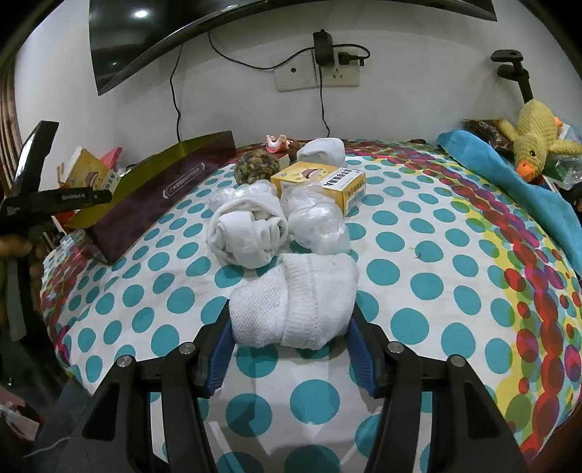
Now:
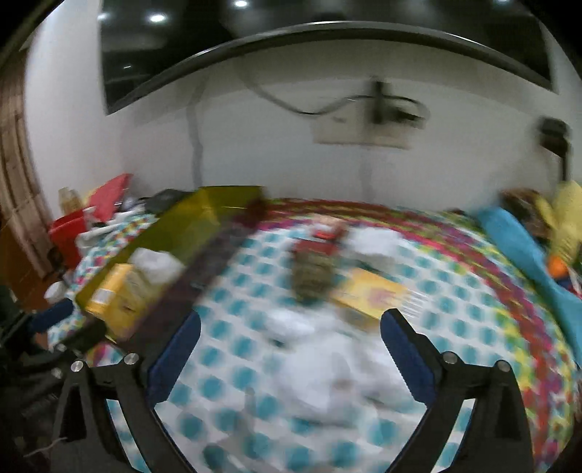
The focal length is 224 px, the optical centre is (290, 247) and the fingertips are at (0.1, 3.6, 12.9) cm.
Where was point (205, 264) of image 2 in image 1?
[172, 180]
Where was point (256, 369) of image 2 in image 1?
[199, 242]
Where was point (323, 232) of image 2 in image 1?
[271, 148]
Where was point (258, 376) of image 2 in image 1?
[200, 245]
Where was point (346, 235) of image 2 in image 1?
[296, 151]
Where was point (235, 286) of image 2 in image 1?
[197, 196]
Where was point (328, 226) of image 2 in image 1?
[275, 142]
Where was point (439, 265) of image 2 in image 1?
[391, 169]
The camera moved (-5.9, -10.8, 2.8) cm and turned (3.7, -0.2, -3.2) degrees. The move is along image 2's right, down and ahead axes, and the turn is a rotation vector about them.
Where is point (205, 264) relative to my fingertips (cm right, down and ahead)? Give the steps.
Same point in image 1: (172, 180)
Lens distortion: too large to triangulate
Depth by eye ≈ 26.0 cm
Right of the camera ≈ -10.4 cm
Down from the camera ≈ 2.2 cm
From the fingertips = (right, down, depth) − fingertips = (-10.4, 2.2, 26.0) − (0.1, 3.6, 12.9) = (-10.5, -1.4, 13.1) cm
Would the fingertips close on that exact spot? no
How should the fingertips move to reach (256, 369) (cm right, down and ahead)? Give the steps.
Same point in image 1: (199, 242)
Lens distortion: too large to triangulate
Depth by eye ≈ 18.1 cm
Right of the camera ≈ -3.1 cm
Down from the camera ≈ 11.2 cm
From the fingertips = (right, down, depth) − fingertips = (-3.1, 11.2, 18.1) − (0.1, 3.6, 12.9) = (-3.2, 7.6, 5.2) cm
Would the fingertips close on that exact spot? no
